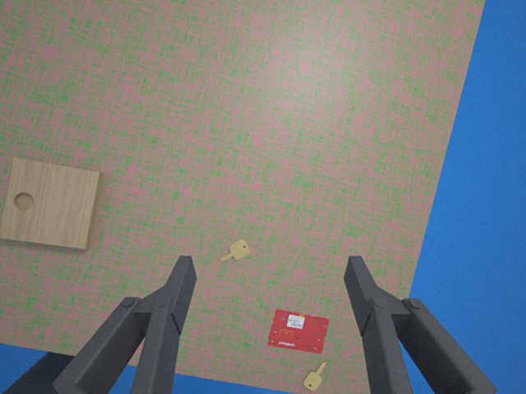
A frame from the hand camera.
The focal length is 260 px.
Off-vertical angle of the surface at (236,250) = 89°
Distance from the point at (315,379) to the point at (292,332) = 8 cm
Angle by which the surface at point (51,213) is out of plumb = 90°
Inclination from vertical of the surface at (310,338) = 90°
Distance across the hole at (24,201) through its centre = 2 cm
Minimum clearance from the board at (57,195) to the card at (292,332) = 27 cm
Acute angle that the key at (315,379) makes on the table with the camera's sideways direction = 53°
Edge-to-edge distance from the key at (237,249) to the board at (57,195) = 17 cm
